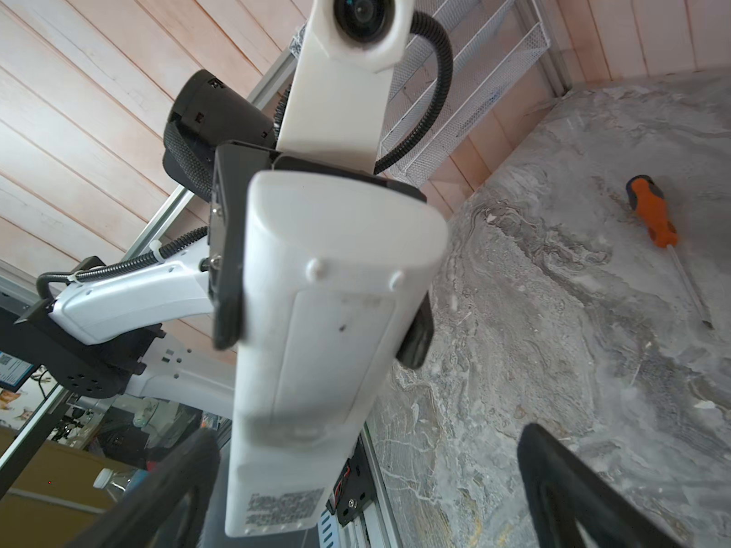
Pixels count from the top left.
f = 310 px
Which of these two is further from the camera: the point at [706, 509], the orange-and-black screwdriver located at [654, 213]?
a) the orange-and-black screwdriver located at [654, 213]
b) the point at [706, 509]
a)
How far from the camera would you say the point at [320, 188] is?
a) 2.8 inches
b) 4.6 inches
a)
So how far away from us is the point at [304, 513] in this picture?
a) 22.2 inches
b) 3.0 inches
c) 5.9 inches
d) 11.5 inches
c)
